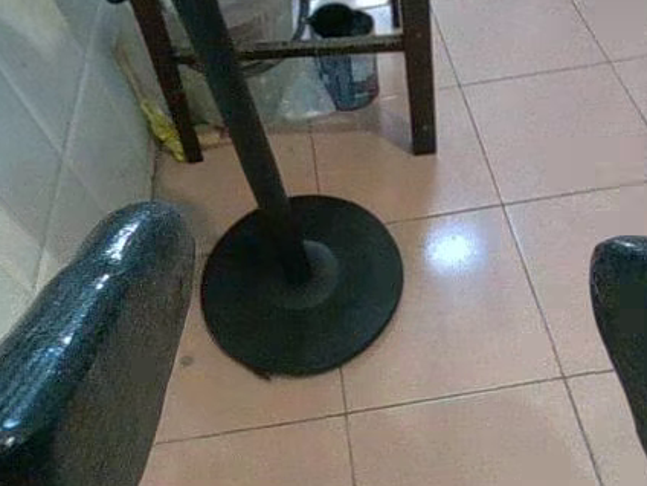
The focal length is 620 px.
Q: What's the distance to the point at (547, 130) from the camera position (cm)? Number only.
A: 100.1
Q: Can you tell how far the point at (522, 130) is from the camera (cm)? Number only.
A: 100.8
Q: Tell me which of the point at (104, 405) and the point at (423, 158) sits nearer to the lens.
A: point at (104, 405)
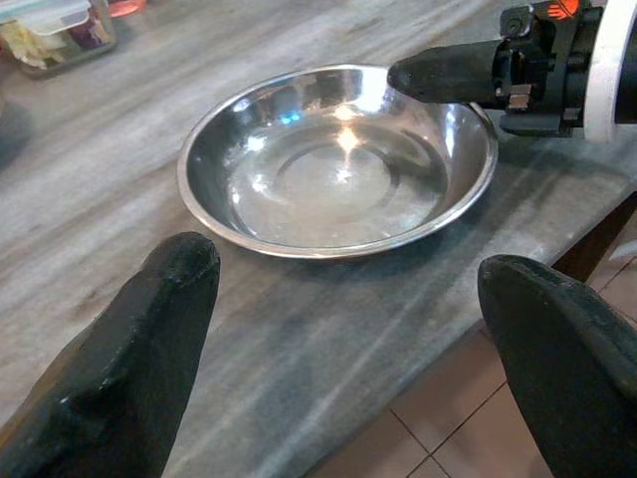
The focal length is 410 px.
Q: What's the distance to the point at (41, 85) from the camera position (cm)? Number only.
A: 34.0
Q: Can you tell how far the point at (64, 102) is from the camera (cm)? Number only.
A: 31.9
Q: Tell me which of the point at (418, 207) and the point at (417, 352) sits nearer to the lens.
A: point at (417, 352)
